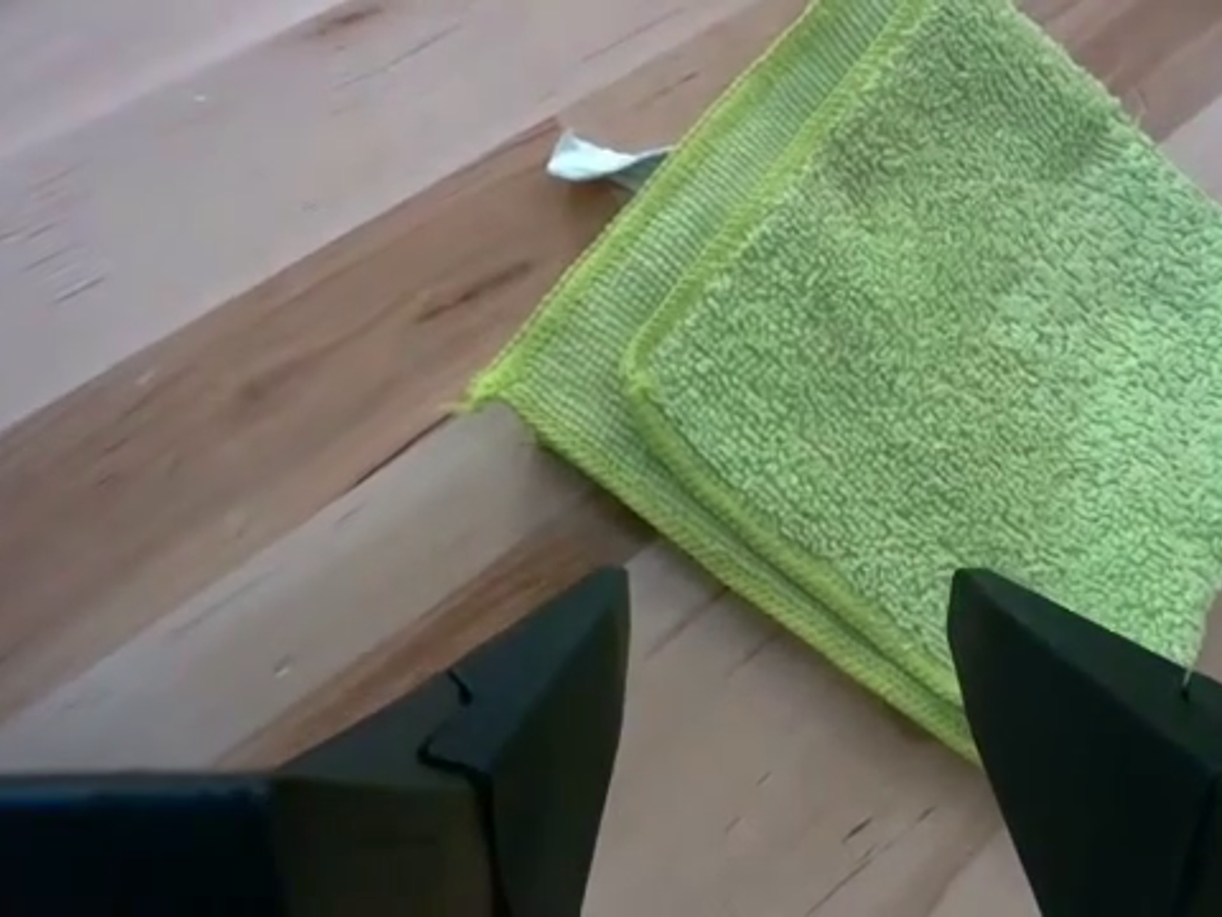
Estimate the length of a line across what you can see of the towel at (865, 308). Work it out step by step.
Physical span ≈ 15.3 cm
Edge pixels: (677, 148), (1209, 600)
Apparent span = √((1209 − 677)² + (600 − 148)²) = 698 px
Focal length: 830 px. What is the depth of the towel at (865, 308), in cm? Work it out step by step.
Distance = focal length × physical span / apparent span = 830 × 15.3 / 698 = 18.2 cm
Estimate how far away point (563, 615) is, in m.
0.088
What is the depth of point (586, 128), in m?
0.182
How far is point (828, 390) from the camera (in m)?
0.171
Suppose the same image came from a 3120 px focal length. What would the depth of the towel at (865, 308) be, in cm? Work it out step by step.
Distance = focal length × physical span / apparent span = 3120 × 15.3 / 698 = 68.4 cm
